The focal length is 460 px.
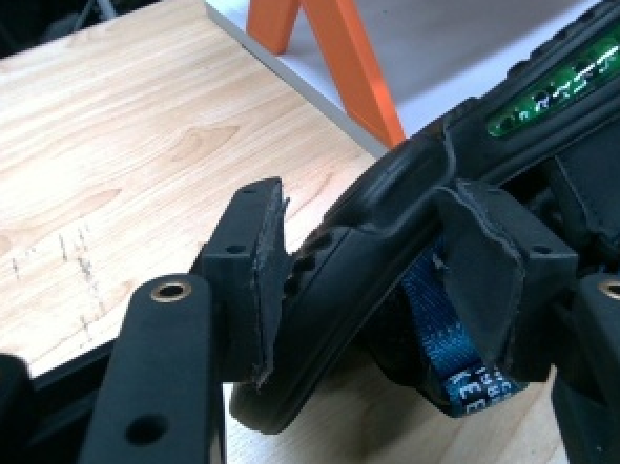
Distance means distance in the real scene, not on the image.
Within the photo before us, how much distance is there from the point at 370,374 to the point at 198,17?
28.7 centimetres

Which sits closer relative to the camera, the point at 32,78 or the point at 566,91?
the point at 566,91

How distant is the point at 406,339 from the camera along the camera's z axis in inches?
4.54

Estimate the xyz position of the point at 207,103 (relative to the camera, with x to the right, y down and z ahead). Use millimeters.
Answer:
(-58, -73, 261)

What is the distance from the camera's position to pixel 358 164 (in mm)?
214

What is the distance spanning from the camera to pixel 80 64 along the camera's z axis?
1.019ft

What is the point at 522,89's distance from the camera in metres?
0.106

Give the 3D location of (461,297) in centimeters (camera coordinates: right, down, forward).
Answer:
(3.1, 1.3, 9.2)

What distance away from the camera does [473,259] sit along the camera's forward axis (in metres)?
0.087

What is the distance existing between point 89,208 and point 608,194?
0.210m

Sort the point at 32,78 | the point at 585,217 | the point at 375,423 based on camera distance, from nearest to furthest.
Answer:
the point at 585,217
the point at 375,423
the point at 32,78

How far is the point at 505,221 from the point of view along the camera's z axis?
0.270 ft

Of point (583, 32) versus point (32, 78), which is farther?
point (32, 78)

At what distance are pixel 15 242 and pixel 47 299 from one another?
0.138 ft

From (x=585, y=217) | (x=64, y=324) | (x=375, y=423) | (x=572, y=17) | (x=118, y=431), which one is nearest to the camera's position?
(x=118, y=431)

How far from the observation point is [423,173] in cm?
10.4

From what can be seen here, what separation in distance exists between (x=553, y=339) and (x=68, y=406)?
7.6 centimetres

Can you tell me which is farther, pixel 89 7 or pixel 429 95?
pixel 89 7

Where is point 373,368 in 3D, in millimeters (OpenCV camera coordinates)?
(21, 46, 153)

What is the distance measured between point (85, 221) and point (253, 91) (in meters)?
0.114

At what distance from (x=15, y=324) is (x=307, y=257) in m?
0.145

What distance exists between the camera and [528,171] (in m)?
0.114

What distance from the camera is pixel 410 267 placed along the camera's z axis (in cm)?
11.0
